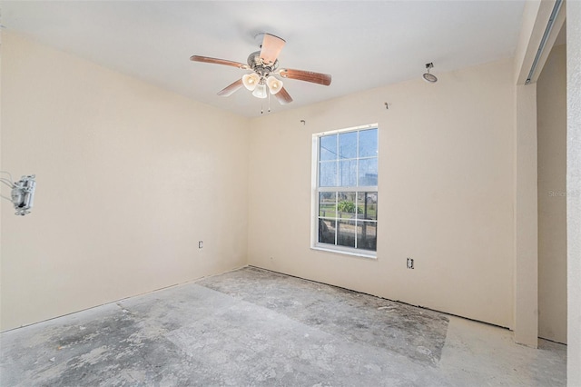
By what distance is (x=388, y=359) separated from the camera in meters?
2.01

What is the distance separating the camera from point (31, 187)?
5.68 feet

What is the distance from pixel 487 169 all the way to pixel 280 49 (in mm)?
2395

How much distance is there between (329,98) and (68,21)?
2937 millimetres

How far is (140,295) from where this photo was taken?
10.7ft

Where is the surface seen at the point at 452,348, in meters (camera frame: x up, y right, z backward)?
(-1.31, 1.38, -2.17)

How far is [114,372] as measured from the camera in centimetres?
182

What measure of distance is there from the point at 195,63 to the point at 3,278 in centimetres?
275

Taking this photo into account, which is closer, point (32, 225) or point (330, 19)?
point (330, 19)

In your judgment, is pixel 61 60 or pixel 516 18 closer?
pixel 516 18

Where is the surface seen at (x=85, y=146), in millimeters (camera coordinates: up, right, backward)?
(519, -2273, -2838)

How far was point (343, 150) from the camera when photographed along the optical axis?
3.85m

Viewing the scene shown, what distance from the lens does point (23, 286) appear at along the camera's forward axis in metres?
2.44

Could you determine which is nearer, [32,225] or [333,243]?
[32,225]

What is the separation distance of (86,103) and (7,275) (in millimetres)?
1853

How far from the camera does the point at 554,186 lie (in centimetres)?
234

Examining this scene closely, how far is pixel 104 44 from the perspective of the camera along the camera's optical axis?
2496 mm

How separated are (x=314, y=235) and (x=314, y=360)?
2155 mm

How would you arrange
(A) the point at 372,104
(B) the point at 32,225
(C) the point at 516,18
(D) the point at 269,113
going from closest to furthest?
(C) the point at 516,18
(B) the point at 32,225
(A) the point at 372,104
(D) the point at 269,113

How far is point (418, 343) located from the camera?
2227 mm

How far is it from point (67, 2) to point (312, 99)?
9.01 feet

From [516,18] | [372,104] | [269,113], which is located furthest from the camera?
[269,113]

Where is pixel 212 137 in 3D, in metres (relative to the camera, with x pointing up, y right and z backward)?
(0.91, -1.27, -4.18)
